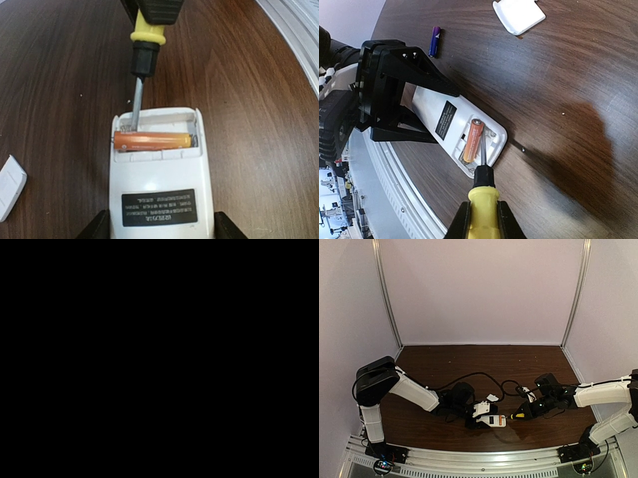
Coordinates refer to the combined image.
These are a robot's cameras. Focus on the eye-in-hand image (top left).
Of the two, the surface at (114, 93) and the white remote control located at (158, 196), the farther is the surface at (114, 93).
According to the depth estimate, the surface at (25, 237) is 9.7 cm from the camera.
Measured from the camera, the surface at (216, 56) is 14.8 cm away.
